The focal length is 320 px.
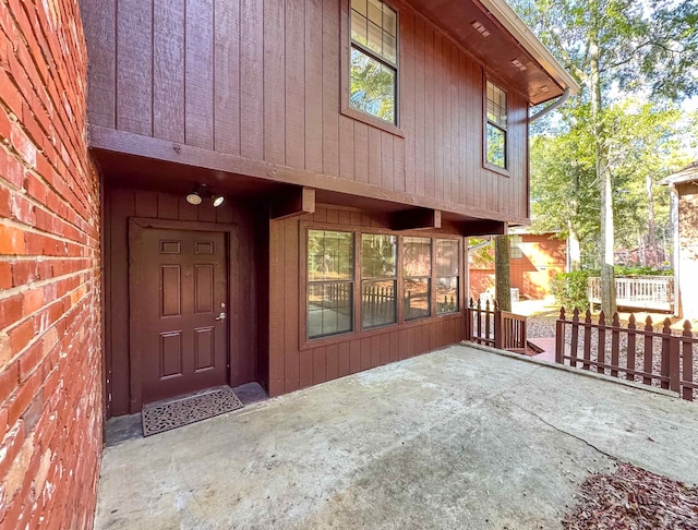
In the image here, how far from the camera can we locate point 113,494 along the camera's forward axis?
2.21m

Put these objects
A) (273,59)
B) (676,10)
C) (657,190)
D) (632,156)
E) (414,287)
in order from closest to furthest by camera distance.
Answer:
(273,59), (414,287), (676,10), (632,156), (657,190)

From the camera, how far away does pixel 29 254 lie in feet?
2.57

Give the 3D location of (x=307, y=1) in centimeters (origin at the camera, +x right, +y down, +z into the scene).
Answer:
(-42, -264, 319)

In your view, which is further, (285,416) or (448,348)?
(448,348)

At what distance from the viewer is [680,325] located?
815cm

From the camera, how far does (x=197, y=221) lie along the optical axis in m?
3.66

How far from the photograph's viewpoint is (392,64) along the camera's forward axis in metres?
4.03

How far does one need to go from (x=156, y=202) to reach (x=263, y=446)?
2686mm

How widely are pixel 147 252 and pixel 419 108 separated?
12.5 feet

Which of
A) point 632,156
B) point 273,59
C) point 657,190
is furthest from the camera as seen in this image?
point 657,190

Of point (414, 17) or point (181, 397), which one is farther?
point (414, 17)

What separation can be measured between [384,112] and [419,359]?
3.79 metres

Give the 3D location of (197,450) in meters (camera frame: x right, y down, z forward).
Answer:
(-1.29, 1.58, 2.71)

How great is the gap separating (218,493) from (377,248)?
360 cm

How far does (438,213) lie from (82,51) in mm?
3896

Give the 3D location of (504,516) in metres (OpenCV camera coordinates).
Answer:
(1.00, 1.62, 2.05)

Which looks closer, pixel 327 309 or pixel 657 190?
pixel 327 309

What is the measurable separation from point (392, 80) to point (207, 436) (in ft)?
14.8

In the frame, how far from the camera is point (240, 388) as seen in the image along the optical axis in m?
3.92

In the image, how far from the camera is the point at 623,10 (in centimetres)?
845

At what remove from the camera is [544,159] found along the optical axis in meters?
12.9

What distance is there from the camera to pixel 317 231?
4.28 meters
